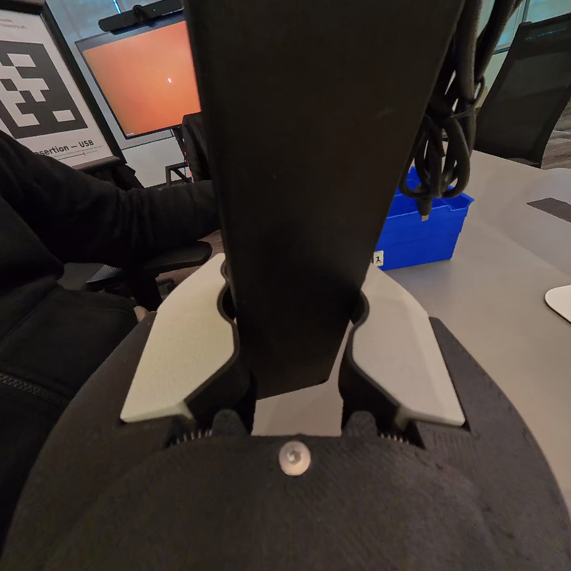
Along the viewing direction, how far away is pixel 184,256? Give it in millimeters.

About 489 millimeters.

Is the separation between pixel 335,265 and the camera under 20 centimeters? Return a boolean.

True

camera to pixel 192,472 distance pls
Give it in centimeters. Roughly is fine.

About 5 centimeters from the camera.

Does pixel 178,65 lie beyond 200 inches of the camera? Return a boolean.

False

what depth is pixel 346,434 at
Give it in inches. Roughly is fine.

Depth: 2 inches.

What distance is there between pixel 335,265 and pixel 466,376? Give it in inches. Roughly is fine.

It comes to 2 inches.

